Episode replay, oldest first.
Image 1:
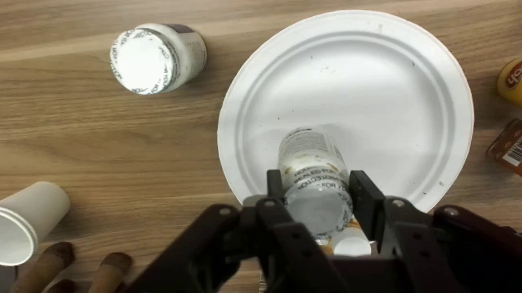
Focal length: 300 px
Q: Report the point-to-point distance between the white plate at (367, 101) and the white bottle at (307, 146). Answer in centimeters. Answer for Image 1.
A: Measured in 3D, the distance from the white plate at (367, 101) to the white bottle at (307, 146) is 10.9 cm.
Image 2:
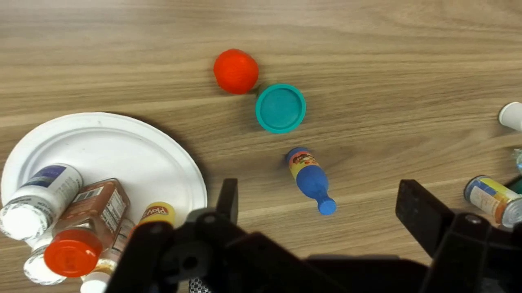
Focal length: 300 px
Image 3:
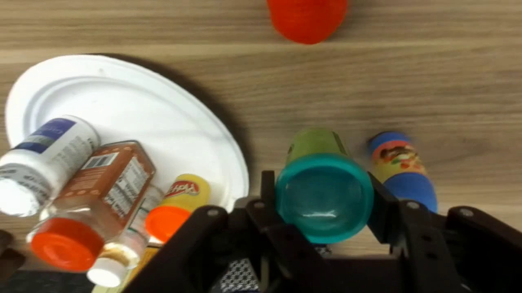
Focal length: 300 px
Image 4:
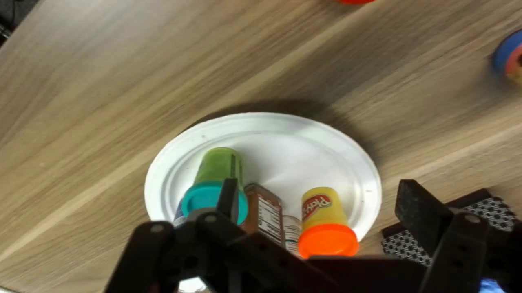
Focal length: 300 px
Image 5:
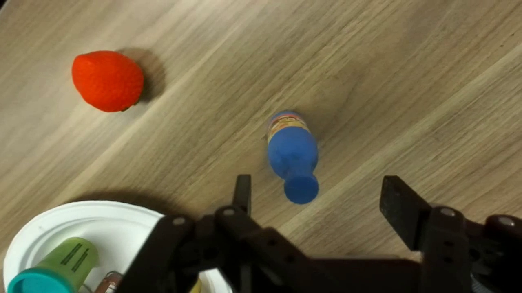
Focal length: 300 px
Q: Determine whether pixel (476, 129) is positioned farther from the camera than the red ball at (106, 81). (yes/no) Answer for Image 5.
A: yes
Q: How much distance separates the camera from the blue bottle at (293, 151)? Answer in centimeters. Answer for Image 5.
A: Looking through the camera, the blue bottle at (293, 151) is about 17.3 cm away.
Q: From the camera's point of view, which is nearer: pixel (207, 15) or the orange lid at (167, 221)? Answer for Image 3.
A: Weighing pixel (207, 15) against the orange lid at (167, 221) for camera distance, the nearer is pixel (207, 15).
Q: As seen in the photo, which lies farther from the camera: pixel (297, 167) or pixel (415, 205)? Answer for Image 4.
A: When pixel (297, 167) and pixel (415, 205) are compared by camera distance, the farther is pixel (297, 167).
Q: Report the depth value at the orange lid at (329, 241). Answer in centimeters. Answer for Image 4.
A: Relative to the camera, the orange lid at (329, 241) sits at a depth of 25.5 cm.
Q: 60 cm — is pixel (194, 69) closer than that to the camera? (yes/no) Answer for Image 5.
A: yes
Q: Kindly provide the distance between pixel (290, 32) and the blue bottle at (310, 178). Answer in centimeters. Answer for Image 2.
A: The direct distance between pixel (290, 32) and the blue bottle at (310, 178) works out to 15.7 cm.
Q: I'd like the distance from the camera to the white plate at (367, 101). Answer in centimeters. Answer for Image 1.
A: The picture puts the white plate at (367, 101) at a depth of 26.6 cm.
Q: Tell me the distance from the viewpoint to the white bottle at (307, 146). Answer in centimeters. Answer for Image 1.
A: The white bottle at (307, 146) is at a depth of 18.8 cm.
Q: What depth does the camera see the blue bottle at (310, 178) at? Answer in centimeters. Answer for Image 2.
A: The range from the camera to the blue bottle at (310, 178) is 31.3 cm.
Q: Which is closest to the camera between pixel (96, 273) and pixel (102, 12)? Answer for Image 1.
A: Depth-wise, of pixel (96, 273) and pixel (102, 12), the nearer is pixel (102, 12).
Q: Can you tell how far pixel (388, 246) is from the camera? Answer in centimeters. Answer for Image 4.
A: By my estimate, pixel (388, 246) is 31.0 cm from the camera.
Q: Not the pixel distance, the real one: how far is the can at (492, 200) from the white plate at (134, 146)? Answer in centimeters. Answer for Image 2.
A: A straight line from the can at (492, 200) to the white plate at (134, 146) would be 45.2 cm long.
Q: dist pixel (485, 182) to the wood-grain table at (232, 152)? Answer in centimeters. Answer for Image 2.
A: From pixel (485, 182) to the wood-grain table at (232, 152) it is 35.6 cm.
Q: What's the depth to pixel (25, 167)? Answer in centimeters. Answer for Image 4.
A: Pixel (25, 167) lies at roughly 27.7 cm from the camera.
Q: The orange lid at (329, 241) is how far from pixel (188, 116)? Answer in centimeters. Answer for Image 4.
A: The distance separating pixel (188, 116) and the orange lid at (329, 241) is roughly 15.8 cm.
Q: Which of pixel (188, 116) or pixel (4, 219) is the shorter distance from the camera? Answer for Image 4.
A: Between pixel (188, 116) and pixel (4, 219), the one closer to the camera is pixel (188, 116).
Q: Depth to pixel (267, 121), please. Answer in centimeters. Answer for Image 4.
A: Measured from the camera, pixel (267, 121) is 22.0 cm away.
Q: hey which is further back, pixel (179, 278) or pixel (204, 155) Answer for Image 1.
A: Comparing how far pixel (179, 278) and pixel (204, 155) are from the camera, the farther is pixel (204, 155).
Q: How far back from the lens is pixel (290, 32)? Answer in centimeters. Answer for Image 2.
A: From where the picture was taken, pixel (290, 32) is about 32.1 cm away.
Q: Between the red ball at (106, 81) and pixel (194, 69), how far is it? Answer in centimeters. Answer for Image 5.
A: A straight line from pixel (194, 69) to the red ball at (106, 81) would be 6.4 cm long.
